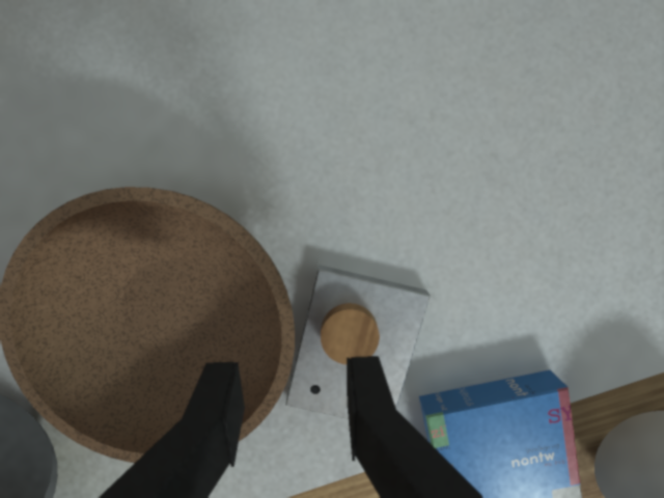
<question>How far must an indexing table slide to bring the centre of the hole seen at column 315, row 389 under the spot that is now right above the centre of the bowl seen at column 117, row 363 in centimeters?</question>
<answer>Around 7.0 cm</answer>
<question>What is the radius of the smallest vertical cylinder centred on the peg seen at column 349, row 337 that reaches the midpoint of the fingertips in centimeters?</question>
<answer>Around 2.0 cm</answer>
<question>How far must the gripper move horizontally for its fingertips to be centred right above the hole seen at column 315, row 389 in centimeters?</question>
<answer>Around 2.7 cm</answer>
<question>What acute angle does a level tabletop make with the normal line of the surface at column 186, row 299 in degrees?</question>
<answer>Around 90°</answer>
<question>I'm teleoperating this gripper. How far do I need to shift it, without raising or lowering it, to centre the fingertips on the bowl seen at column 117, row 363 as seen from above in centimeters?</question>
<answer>Around 5.6 cm</answer>
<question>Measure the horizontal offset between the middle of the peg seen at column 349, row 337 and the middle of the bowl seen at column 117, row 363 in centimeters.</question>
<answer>Around 7.5 cm</answer>
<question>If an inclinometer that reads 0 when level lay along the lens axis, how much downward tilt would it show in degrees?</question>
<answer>Around 78°</answer>
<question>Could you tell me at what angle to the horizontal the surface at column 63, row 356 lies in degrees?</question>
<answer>Around 46°</answer>
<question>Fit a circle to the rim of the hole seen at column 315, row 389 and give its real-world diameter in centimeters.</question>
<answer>Around 0.5 cm</answer>
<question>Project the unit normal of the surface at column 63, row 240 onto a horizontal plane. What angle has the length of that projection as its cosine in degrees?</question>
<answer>Around 31°</answer>
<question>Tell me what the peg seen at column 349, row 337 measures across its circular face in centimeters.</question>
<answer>Around 2.4 cm</answer>
